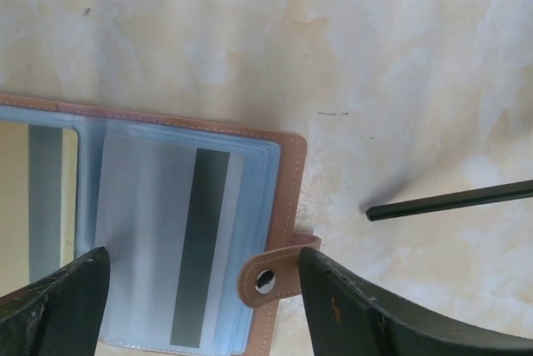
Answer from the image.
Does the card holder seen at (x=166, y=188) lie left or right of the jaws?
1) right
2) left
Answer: 2
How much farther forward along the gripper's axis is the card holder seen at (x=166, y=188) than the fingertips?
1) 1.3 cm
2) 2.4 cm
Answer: 2
